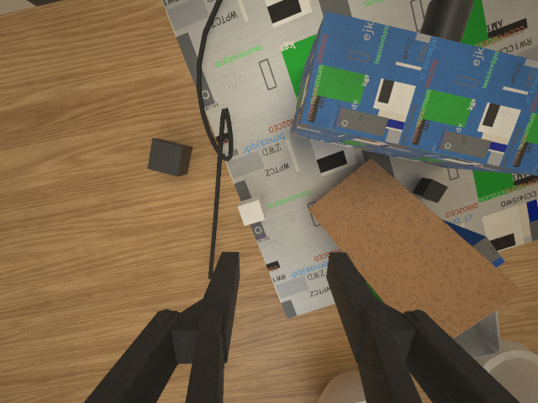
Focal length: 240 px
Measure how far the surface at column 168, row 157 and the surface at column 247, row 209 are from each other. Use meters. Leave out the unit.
0.10
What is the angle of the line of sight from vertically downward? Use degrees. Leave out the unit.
11
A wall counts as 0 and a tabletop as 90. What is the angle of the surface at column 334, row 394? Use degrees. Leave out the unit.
19
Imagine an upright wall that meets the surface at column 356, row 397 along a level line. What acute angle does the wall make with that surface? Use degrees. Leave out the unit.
6
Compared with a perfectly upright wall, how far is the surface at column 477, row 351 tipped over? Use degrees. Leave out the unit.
1
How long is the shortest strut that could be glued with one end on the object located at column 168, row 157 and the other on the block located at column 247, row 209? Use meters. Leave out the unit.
0.07
